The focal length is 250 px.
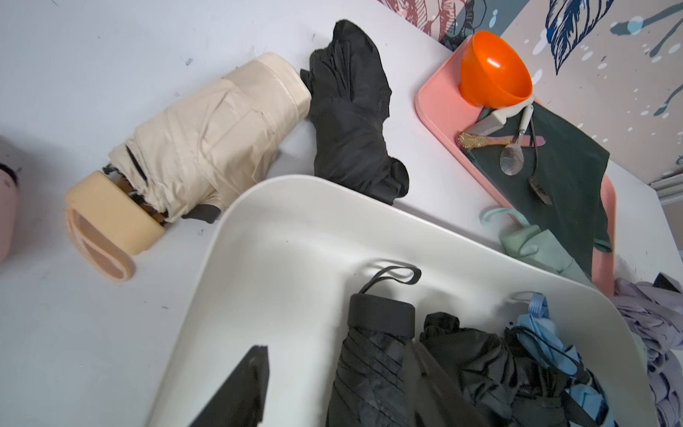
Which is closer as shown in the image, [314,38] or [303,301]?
[303,301]

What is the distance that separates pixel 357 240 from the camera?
0.222 meters

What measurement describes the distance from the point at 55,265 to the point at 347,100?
0.754 feet

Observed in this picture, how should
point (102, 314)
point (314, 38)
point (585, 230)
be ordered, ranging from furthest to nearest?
point (585, 230), point (314, 38), point (102, 314)

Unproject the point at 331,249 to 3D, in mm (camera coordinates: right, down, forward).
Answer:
(-9, 29, 228)

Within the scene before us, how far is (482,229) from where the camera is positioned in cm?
32.1

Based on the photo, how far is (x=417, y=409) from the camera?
0.085 m

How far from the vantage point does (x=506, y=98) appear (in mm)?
345

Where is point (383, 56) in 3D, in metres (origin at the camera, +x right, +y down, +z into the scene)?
(0.058, -0.206, 0.354)

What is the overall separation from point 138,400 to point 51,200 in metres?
0.132

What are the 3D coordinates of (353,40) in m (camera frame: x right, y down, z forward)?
(0.011, -0.152, 0.236)

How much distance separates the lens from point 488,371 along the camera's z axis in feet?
0.570

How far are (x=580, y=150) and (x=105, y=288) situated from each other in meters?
0.652

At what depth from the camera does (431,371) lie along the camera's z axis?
0.257 ft

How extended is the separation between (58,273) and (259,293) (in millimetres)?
120

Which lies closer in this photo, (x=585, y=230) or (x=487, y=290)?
(x=487, y=290)

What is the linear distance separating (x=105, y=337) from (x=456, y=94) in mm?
464

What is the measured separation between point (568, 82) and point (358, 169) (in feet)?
1.837

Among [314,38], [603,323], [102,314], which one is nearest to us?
[102,314]

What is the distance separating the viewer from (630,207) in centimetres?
51.3

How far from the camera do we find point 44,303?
147 mm

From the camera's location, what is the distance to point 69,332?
147mm

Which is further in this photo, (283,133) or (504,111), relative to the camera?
(504,111)
